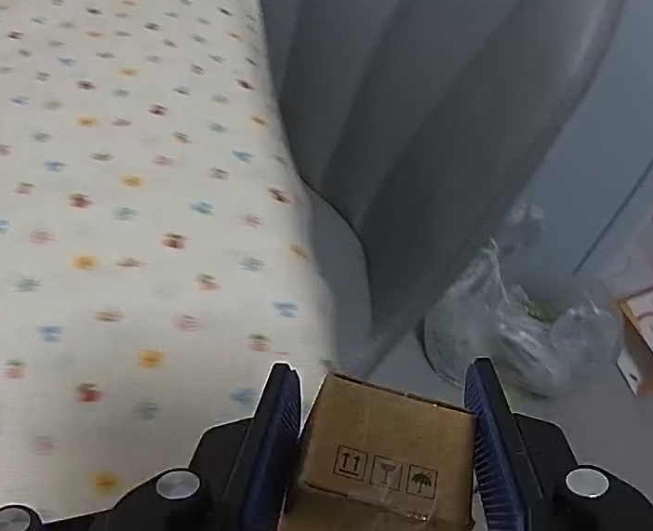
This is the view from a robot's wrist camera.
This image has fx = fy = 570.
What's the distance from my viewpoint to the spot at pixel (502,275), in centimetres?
About 98.3 cm from the camera.
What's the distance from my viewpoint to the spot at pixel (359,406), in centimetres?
The spot at pixel (359,406) sits about 10.1 cm away.
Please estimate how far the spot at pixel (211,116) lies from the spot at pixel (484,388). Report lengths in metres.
I'd say 0.221 m.
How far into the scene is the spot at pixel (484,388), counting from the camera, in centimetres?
The camera is 10.7 cm from the spot at pixel (484,388).
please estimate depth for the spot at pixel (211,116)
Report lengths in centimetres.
Roughly 28.2 cm from the viewpoint.
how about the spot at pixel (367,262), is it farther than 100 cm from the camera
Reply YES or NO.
NO
